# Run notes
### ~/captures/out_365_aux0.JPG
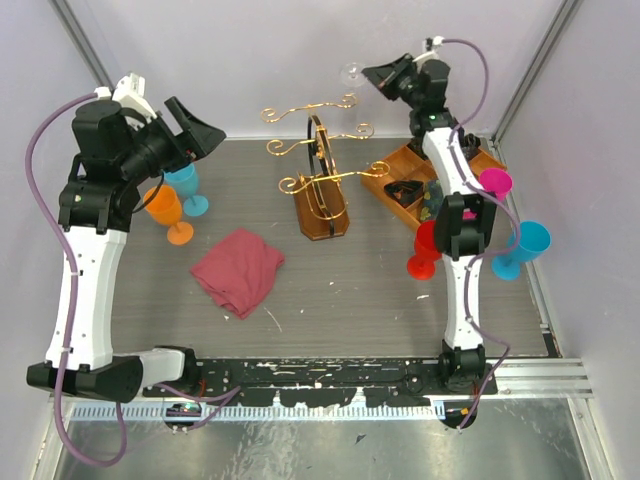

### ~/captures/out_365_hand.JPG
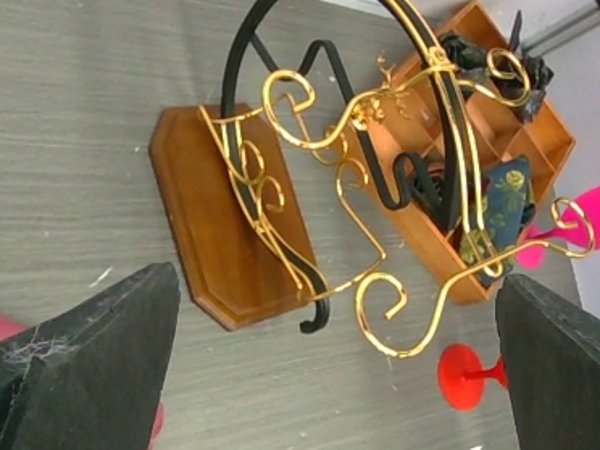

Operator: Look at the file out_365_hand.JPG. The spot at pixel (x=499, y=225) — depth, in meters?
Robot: About 0.743 m.
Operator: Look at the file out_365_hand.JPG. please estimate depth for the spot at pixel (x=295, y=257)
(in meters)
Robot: Approximately 0.566 m.
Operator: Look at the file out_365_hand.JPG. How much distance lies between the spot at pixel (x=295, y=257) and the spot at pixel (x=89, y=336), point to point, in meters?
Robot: Best guess: 0.465 m.
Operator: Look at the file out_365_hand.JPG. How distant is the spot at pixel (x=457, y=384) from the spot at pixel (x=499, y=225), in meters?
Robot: Best guess: 0.193 m.
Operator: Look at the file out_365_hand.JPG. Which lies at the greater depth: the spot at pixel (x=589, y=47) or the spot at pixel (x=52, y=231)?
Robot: My answer is the spot at pixel (x=589, y=47).
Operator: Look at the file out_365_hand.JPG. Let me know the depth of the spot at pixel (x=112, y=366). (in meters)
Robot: That's 0.111 m.
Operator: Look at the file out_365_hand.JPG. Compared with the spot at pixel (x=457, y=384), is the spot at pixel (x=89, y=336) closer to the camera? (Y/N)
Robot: Y
